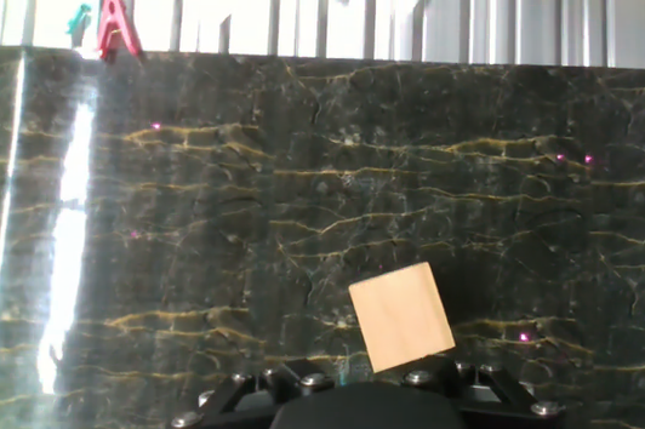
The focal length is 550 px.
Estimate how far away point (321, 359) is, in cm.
43.1
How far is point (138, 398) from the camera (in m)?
0.423
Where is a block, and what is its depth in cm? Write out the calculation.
Pixel: (395, 301)
Endpoints: (388, 274), (414, 358)
Size in pixels = sqrt((414 - 388)**2 + (358 - 274)**2) = 88 px
Real size ~ 6.0 cm
Distance = focal length * real size / size in pixels = 550 * 6.0 / 88 = 37.5 cm
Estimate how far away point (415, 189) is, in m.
0.449
